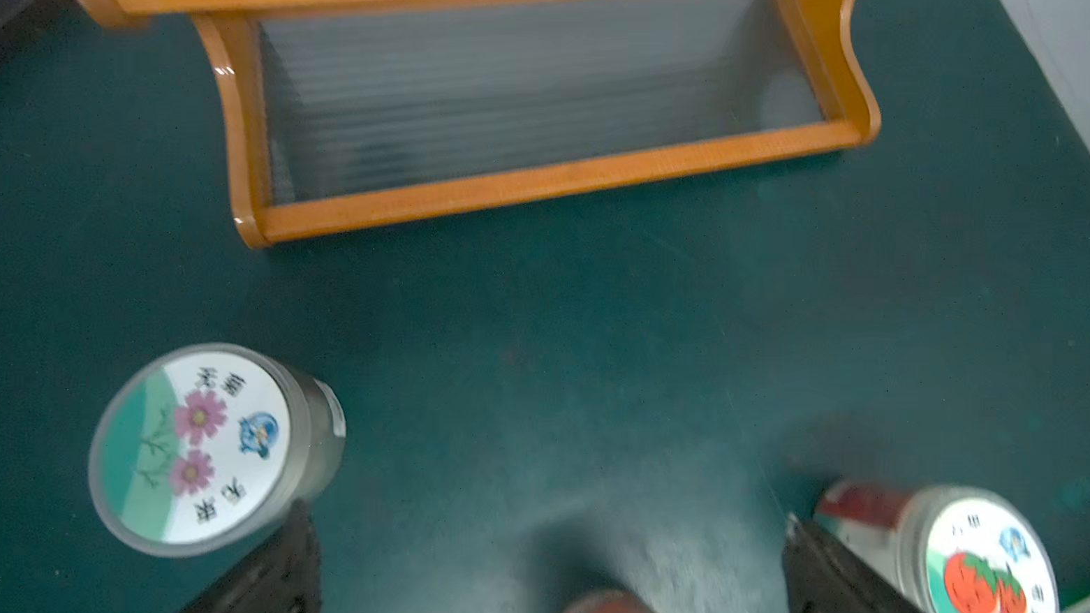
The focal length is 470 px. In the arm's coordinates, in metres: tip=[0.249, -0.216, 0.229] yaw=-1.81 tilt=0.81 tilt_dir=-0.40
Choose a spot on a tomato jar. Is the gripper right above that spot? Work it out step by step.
Tomato jar: pixel (954, 547)
Going straight down, the gripper lands at: (494, 479)
Offset right in the picture ≈ 0.240 m
Offset up in the picture ≈ -0.030 m
Picture right, in the arm's axes = (cos(yaw), sin(yaw)) = (cos(-1.81), sin(-1.81)) = (-0.237, -0.972)
Picture up, in the arm's axes = (-sin(yaw), cos(yaw)) = (0.972, -0.237)
Move = offset right * picture right + offset up * picture up = 0.240 * (-0.237, -0.972) + (-0.030) * (0.972, -0.237) = (-0.086, -0.226) m
Goal = tip + move = (0.249, -0.216) + (-0.086, -0.226) = (0.163, -0.442) m
Length of the move = sqrt((-0.086)^2 + (-0.226)^2) = 0.242 m
Lined up (within 0.02 m)? 0.242 >= 0.02, so no
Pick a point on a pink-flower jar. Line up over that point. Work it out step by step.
Pink-flower jar: pixel (218, 442)
Going straight down, the gripper lands at: (494, 479)
Offset right in the picture ≈ -0.126 m
Offset up in the picture ≈ 0.020 m
Picture right, in the arm's axes = (cos(yaw), sin(yaw)) = (cos(-1.81), sin(-1.81)) = (-0.237, -0.972)
Picture up, in the arm's axes = (-sin(yaw), cos(yaw)) = (0.972, -0.237)
Move = offset right * picture right + offset up * picture up = -0.126 * (-0.237, -0.972) + 0.020 * (0.972, -0.237) = (0.049, 0.118) m
Goal = tip + move = (0.249, -0.216) + (0.049, 0.118) = (0.298, -0.098) m
Length of the move = sqrt(0.049^2 + 0.118^2) = 0.128 m
Already lined up (within 0.02 m)? 0.128 >= 0.02, so no
